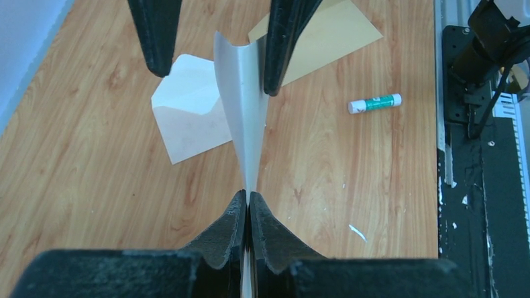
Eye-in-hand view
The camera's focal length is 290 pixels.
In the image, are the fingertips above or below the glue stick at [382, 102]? Below
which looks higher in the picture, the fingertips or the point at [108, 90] The point at [108, 90]
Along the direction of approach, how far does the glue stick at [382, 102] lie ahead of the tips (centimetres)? About 28.7 centimetres
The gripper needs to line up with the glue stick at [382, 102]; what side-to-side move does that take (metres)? Right 0.211 metres
